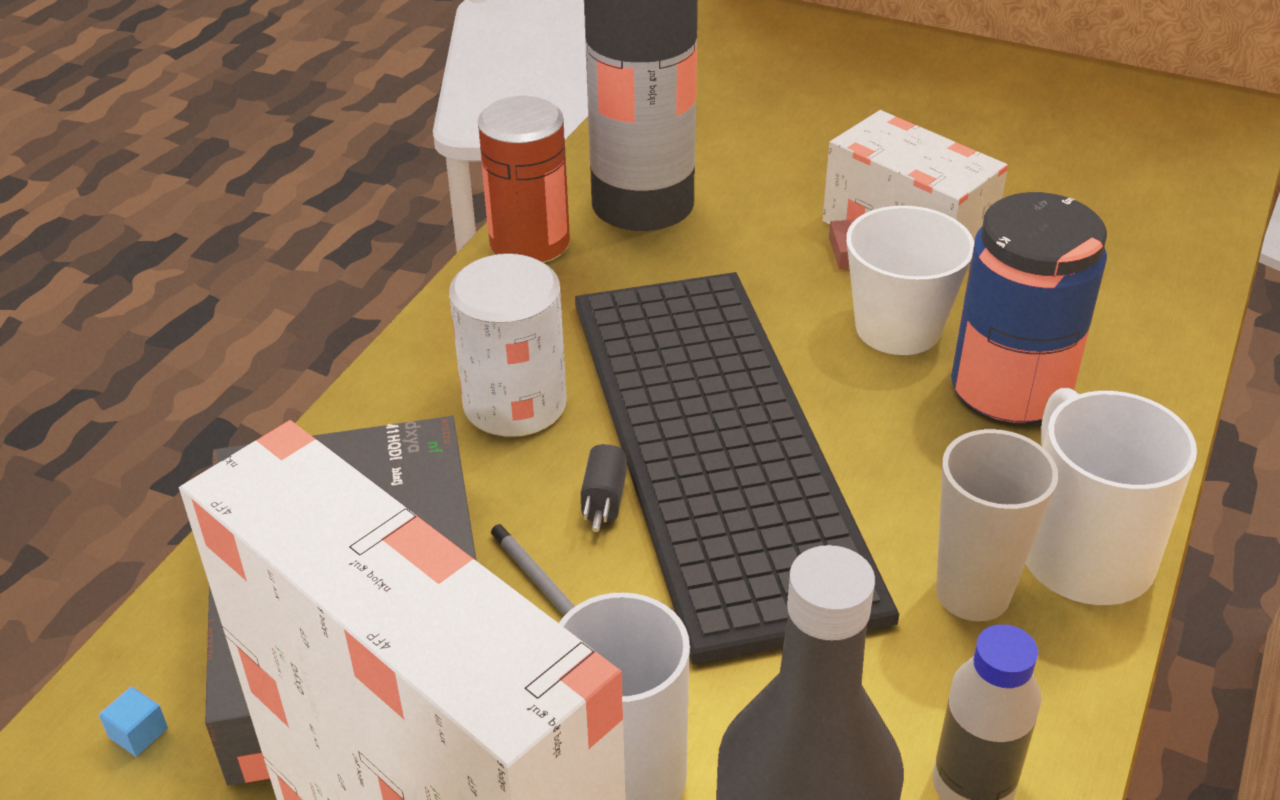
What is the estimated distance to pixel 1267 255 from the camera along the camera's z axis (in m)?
2.355

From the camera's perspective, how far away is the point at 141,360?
7.253ft

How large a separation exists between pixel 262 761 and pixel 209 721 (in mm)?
46

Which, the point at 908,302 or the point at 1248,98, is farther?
the point at 1248,98

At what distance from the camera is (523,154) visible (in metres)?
1.089

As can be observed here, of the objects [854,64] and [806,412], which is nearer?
[806,412]

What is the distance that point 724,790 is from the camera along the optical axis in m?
0.580

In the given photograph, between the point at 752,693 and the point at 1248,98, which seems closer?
the point at 752,693

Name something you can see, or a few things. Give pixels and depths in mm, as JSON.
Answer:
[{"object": "bottle", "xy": [989, 718], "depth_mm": 727}, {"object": "cup", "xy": [988, 530], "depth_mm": 820}]

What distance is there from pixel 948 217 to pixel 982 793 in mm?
460

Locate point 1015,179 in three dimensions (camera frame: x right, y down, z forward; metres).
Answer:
(0.326, -0.192, 1.251)

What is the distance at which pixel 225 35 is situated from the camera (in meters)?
3.004

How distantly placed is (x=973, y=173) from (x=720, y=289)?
217 mm

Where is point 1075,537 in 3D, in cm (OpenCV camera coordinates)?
(26.1, 8.2, 86.3)

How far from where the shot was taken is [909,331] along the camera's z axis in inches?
41.48

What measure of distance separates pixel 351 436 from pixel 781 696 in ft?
1.492

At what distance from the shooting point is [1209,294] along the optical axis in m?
1.126

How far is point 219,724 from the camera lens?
76.4cm
